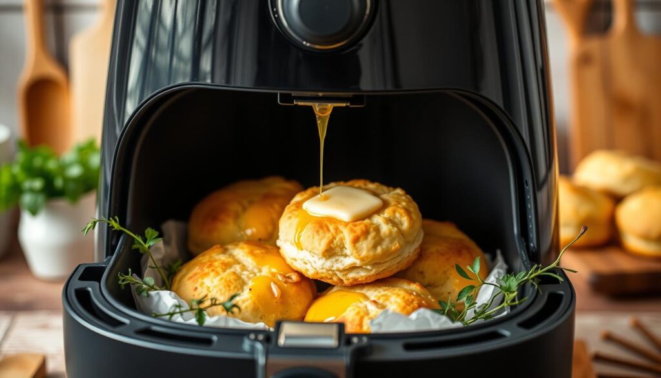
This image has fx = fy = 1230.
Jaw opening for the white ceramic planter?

~8.0 cm

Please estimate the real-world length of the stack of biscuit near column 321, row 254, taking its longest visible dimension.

~15.8 cm

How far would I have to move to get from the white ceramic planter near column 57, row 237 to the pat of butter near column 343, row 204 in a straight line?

~38.8 cm

